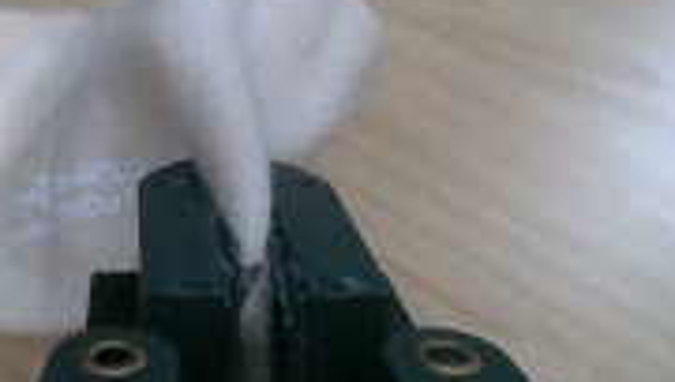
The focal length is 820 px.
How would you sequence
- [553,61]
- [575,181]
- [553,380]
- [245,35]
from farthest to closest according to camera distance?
[553,61] > [575,181] > [553,380] > [245,35]

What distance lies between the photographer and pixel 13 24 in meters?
0.172

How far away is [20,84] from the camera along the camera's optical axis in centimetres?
16.2

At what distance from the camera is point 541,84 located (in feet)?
0.701

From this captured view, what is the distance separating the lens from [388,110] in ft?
0.642

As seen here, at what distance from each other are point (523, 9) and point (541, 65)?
0.072 ft

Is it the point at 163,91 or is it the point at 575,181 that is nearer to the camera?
the point at 163,91

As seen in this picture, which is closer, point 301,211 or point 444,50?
point 301,211

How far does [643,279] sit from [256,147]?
0.111 metres

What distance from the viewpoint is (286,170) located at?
4.15 inches

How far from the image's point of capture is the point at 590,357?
166 mm

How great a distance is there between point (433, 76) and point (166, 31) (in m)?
0.107

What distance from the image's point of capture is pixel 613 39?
0.232 m

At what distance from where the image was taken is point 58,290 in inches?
4.69

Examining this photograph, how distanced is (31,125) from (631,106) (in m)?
0.144

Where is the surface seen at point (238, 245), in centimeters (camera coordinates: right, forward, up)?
(-1.1, 9.1, -0.6)

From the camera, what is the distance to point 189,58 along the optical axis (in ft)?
0.343

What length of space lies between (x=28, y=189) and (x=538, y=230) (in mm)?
106

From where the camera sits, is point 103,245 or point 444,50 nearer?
point 103,245

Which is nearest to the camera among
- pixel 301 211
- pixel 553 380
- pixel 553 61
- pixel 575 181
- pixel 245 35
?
pixel 301 211

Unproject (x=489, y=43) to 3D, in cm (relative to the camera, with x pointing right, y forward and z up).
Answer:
(3.7, 22.0, 3.8)

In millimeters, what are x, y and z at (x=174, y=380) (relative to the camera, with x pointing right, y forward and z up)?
(-13, 66, -16)

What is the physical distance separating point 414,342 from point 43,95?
111mm
